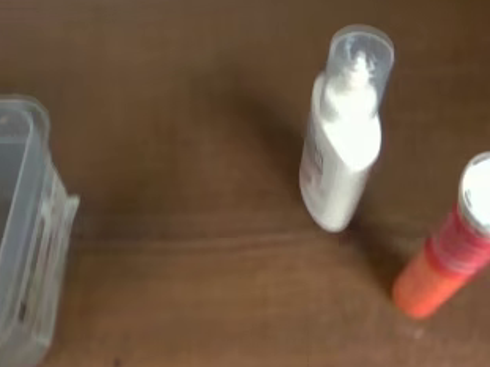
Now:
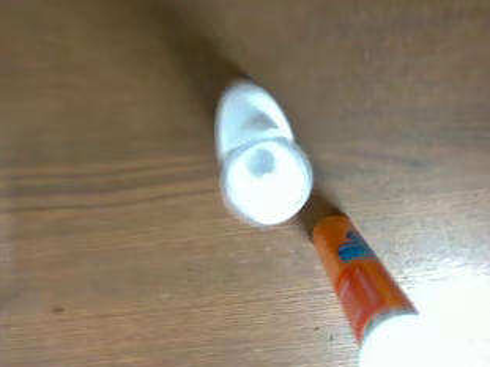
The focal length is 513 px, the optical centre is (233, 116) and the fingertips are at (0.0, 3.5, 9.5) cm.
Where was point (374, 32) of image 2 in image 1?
[419, 128]
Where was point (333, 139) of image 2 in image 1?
[396, 204]
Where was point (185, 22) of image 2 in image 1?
[274, 113]
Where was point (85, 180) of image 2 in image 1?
[172, 229]
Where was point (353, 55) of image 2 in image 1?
[407, 143]
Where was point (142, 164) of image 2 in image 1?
[227, 218]
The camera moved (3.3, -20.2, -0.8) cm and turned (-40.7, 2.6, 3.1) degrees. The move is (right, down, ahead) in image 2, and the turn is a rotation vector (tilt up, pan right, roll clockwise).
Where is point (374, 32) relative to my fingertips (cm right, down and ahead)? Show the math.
Match in image 1: (419, 128)
Lens distortion: small
Corrected for the turn = (419, 128) rotated by (40.7, -2.6, -3.1) degrees = (432, -315)
Parallax in y = -315 - 32 = -347 px
Pixels from centre = -315 - 116 = -431 px
Depth = (focal length * move down - pixels from centre * move ahead) / parallax = (513 * (-20.2) - (-431) * (-0.8)) / (-347) = (-10362.6 - 344.8) / (-347) = -10707.4 / (-347) = 30.9 cm
Right of the camera = (x - centre x) * depth / focal length = (374 - 233) * 30.9 / 513 = 8.5 cm
Down from the camera = (y - centre y) * depth / focal length = (32 - 116) * 30.9 / 513 = -5.1 cm
Offset = (right, down, depth) - fingertips = (8.5, -5.1, 30.9) - (0.0, 3.5, 9.5) = (8.5, -8.6, 21.4) cm
Between the fingers? no
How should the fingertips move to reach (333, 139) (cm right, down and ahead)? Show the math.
Match in image 1: (396, 204)
Lens distortion: small
Corrected for the turn = (396, 204) rotated by (40.7, -2.6, -3.1) degrees = (387, -201)
Parallax in y = -201 - 139 = -340 px
Pixels from centre = -201 - 116 = -317 px
Depth = (focal length * move down - pixels from centre * move ahead) / parallax = (513 * (-20.2) - (-317) * (-0.8)) / (-340) = (-10362.6 - 253.6) / (-340) = -10616.2 / (-340) = 31.2 cm
Right of the camera = (x - centre x) * depth / focal length = (333 - 233) * 31.2 / 513 = 6.1 cm
Down from the camera = (y - centre y) * depth / focal length = (139 - 116) * 31.2 / 513 = 1.4 cm
Offset = (right, down, depth) - fingertips = (6.1, 1.4, 31.2) - (0.0, 3.5, 9.5) = (6.1, -2.1, 21.7) cm
Between the fingers? no
